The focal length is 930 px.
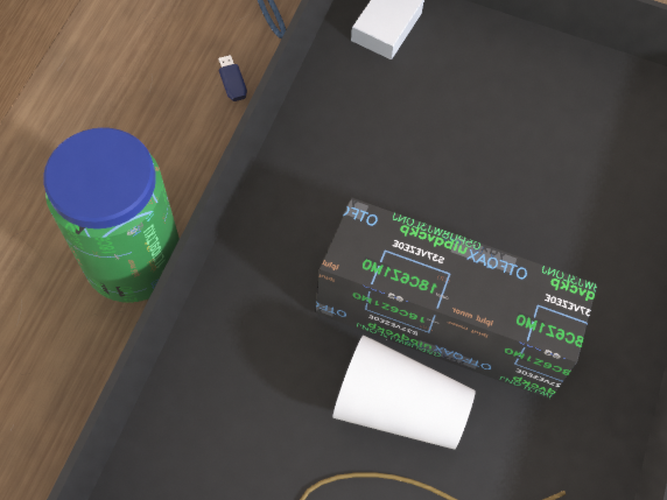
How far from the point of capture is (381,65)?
0.88 meters

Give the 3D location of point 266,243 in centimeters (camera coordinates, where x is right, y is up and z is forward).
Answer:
(-5.7, 0.6, 79.6)

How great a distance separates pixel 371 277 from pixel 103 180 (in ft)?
0.67

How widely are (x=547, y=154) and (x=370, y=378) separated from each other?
0.29m

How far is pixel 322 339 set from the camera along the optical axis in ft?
2.50

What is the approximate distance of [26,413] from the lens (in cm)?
73.4

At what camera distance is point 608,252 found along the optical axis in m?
0.80

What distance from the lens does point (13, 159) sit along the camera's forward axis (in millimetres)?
826

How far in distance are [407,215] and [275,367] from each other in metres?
0.18

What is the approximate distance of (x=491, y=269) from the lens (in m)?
0.71

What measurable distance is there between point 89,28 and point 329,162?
0.27m

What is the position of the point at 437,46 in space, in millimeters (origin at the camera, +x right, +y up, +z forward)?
(100, 195, 887)

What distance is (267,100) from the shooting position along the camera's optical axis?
0.80 metres

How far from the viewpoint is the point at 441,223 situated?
0.81 metres

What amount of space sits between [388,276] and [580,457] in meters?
0.21

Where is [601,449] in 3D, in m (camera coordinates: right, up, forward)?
(0.211, -0.157, 0.730)

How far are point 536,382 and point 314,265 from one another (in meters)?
0.21

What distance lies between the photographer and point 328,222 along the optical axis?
80.6 cm
